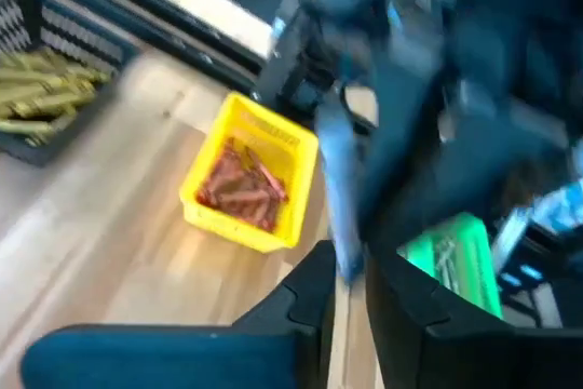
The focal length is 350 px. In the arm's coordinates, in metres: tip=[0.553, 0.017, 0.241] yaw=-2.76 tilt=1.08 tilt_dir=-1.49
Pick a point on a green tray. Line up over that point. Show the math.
Green tray: pixel (449, 253)
Where the gripper would land: (190, 383)
Offset right in the image ≈ 0.325 m
Offset up in the image ≈ 0.192 m
Image right, in the arm's axes = (cos(yaw), sin(yaw)) = (cos(-2.76), sin(-2.76)) = (-0.928, -0.372)
Image up, in the arm's axes = (-sin(yaw), cos(yaw)) = (0.372, -0.928)
Move = offset right × image right + offset up × image up = 0.325 × (-0.928, -0.372) + 0.192 × (0.372, -0.928) = (-0.230, -0.299) m
Target = tip + move = (0.553, 0.017) + (-0.230, -0.299) = (0.323, -0.282) m
Length of the move = √((-0.230)² + (-0.299)²) = 0.377 m
Lined up before the move (within 0.02 m)? 0.377 ≥ 0.02, so no
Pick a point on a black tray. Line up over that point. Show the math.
Black tray: pixel (19, 25)
Where the gripper would land: (190, 383)
Offset right in the image ≈ -0.230 m
Offset up in the image ≈ 0.280 m
Image right, in the arm's axes = (cos(yaw), sin(yaw)) = (cos(-2.76), sin(-2.76)) = (-0.928, -0.372)
Image up, in the arm's axes = (-sin(yaw), cos(yaw)) = (0.372, -0.928)
Move = offset right × image right + offset up × image up = -0.230 × (-0.928, -0.372) + 0.280 × (0.372, -0.928) = (0.318, -0.174) m
Target = tip + move = (0.553, 0.017) + (0.318, -0.174) = (0.871, -0.157) m
Length of the move = √(0.318² + (-0.174)²) = 0.362 m
Lined up before the move (within 0.02 m)? 0.362 ≥ 0.02, so no
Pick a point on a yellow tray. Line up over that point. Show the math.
Yellow tray: pixel (281, 141)
Where the gripper would land: (190, 383)
Offset right in the image ≈ 0.043 m
Offset up in the image ≈ 0.260 m
Image right, in the arm's axes = (cos(yaw), sin(yaw)) = (cos(-2.76), sin(-2.76)) = (-0.928, -0.372)
Image up, in the arm's axes = (-sin(yaw), cos(yaw)) = (0.372, -0.928)
Move = offset right × image right + offset up × image up = 0.043 × (-0.928, -0.372) + 0.260 × (0.372, -0.928) = (0.057, -0.257) m
Target = tip + move = (0.553, 0.017) + (0.057, -0.257) = (0.610, -0.240) m
Length of the move = √(0.057² + (-0.257)²) = 0.263 m
Lined up before the move (within 0.02 m)? 0.263 ≥ 0.02, so no
